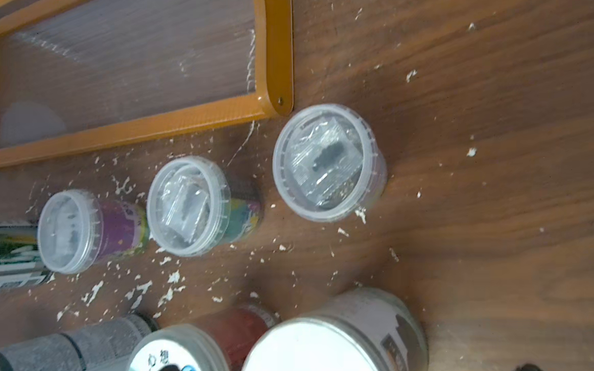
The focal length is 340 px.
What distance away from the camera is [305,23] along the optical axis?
0.306 meters

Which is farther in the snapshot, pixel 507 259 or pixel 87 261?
pixel 87 261

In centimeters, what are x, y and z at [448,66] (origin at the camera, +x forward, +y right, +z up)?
(24.1, 11.3, 8.2)

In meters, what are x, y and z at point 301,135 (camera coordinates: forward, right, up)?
(0.224, 0.005, 0.030)

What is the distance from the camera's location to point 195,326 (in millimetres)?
240

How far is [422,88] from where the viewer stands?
24.9 cm

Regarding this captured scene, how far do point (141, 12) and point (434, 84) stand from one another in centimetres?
33.4

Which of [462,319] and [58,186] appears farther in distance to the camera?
[58,186]

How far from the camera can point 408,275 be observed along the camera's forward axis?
24.3 cm

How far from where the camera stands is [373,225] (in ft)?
0.850

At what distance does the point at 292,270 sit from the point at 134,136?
211 millimetres

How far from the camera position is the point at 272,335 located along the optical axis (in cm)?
17.2

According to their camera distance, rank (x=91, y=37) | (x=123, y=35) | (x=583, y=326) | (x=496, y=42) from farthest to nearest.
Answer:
(x=91, y=37) > (x=123, y=35) > (x=496, y=42) > (x=583, y=326)

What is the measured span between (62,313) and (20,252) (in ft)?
0.255

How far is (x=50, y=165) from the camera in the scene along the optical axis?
47.8 centimetres

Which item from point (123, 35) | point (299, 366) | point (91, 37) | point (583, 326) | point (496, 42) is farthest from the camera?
point (91, 37)

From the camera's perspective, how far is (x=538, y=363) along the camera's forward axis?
0.197m

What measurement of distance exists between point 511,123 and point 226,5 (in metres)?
0.280

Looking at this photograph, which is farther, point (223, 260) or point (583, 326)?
point (223, 260)

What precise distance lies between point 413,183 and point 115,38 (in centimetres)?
37.5

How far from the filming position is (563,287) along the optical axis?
19.3 cm

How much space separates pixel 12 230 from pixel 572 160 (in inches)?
21.17

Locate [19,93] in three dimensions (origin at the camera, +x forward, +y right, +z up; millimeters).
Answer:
(517, -361, 113)
